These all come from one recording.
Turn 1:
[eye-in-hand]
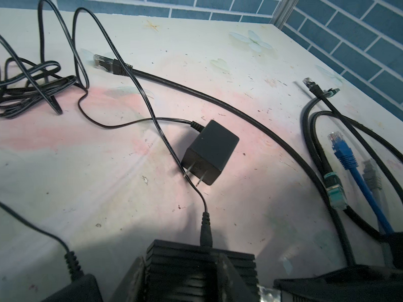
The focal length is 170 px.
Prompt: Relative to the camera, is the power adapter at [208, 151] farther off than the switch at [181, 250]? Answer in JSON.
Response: {"estimate": true}

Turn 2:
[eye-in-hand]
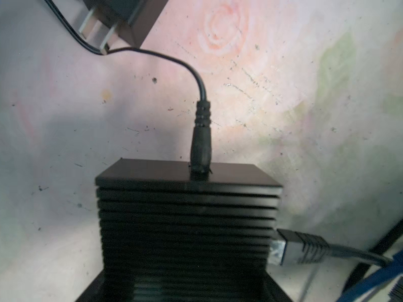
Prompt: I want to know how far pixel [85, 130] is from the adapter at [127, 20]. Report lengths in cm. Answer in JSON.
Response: {"estimate_cm": 6.5}

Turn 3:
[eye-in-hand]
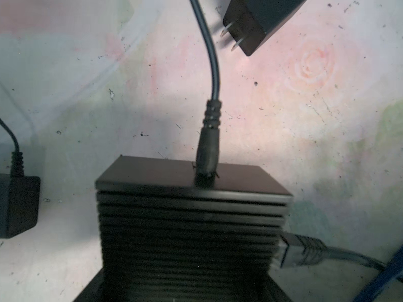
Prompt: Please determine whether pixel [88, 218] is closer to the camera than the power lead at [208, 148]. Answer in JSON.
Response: {"estimate": false}

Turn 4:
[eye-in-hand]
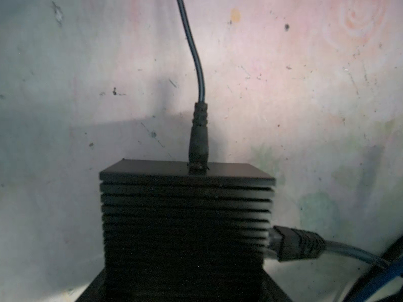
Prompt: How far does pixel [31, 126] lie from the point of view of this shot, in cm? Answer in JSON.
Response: {"estimate_cm": 7.0}

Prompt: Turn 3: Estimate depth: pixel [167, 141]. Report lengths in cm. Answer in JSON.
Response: {"estimate_cm": 13.4}

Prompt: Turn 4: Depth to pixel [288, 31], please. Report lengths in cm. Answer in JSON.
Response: {"estimate_cm": 11.0}

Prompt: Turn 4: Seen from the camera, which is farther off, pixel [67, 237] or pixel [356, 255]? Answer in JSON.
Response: {"estimate": "pixel [356, 255]"}

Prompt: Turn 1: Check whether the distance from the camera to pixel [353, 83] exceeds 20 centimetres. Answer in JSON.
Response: {"estimate": true}

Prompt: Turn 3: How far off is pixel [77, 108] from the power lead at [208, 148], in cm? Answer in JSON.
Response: {"estimate_cm": 11.4}

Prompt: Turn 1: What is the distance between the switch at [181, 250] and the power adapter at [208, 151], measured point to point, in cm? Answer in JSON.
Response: {"estimate_cm": 8.3}

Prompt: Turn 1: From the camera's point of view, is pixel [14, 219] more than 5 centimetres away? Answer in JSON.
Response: {"estimate": true}

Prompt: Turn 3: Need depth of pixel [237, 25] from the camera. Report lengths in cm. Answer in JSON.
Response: {"estimate_cm": 14.1}

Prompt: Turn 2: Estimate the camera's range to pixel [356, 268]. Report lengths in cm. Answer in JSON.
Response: {"estimate_cm": 17.3}

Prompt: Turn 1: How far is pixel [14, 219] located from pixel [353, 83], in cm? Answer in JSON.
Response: {"estimate_cm": 78.4}

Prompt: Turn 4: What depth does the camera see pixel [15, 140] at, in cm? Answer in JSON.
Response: {"estimate_cm": 6.8}

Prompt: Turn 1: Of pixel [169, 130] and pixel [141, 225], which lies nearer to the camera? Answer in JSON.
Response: {"estimate": "pixel [141, 225]"}

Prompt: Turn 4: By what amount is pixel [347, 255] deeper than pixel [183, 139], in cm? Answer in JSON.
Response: {"estimate_cm": 5.4}

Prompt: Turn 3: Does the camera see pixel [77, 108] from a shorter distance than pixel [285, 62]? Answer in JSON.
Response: {"estimate": true}

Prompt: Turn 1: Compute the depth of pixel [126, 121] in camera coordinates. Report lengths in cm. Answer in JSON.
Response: {"estimate_cm": 16.9}

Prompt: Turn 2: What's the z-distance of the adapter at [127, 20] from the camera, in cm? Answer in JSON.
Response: {"estimate_cm": 8.5}

